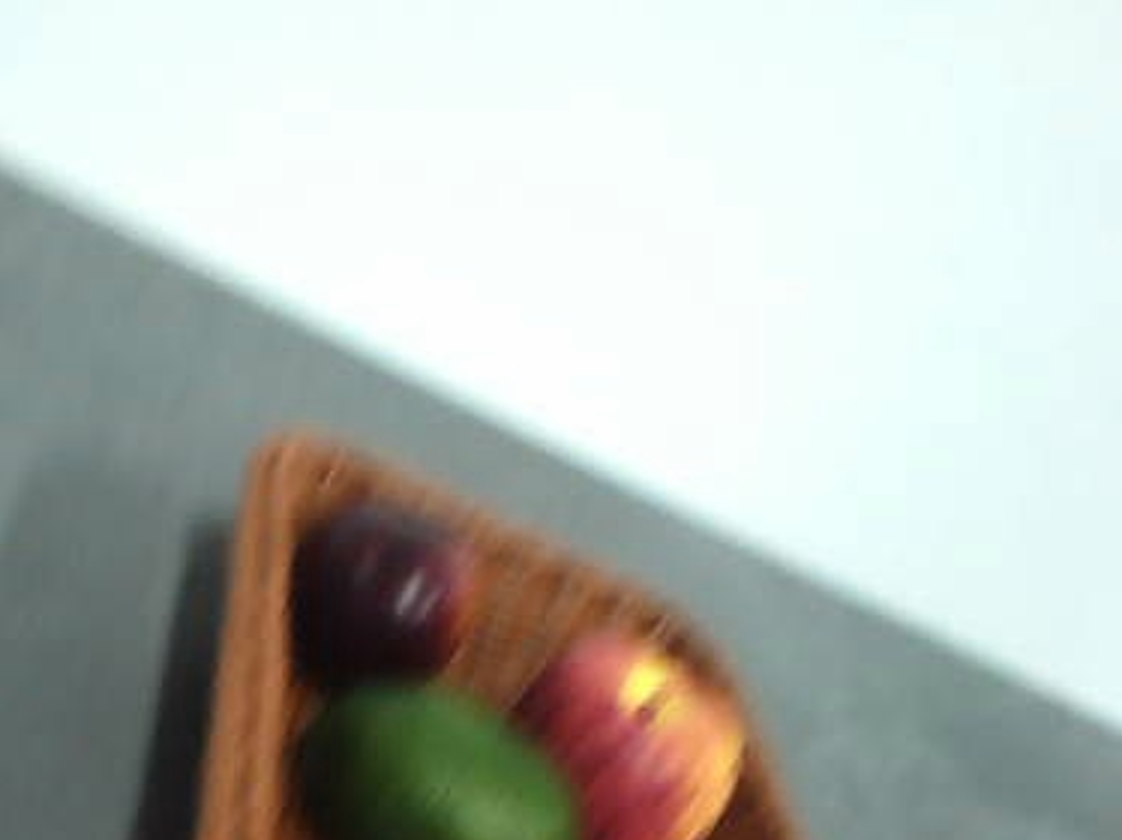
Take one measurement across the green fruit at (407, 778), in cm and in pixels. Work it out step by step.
True size ≈ 7.6 cm
Endpoints: (301, 764), (575, 802)
Size in pixels = √((575 − 301)² + (802 − 764)²) = 277 px
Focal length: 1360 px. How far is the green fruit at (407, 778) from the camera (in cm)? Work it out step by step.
Distance from the camera = focal length × true size ÷ size in pixels = 1360 × 7.6 ÷ 277 = 37.3 cm
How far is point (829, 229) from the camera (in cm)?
74.2
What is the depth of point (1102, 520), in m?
0.86
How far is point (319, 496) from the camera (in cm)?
46.8
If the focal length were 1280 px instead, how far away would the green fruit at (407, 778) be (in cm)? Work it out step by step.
Distance from the camera = focal length × true size ÷ size in pixels = 1280 × 7.6 ÷ 277 = 35.1 cm
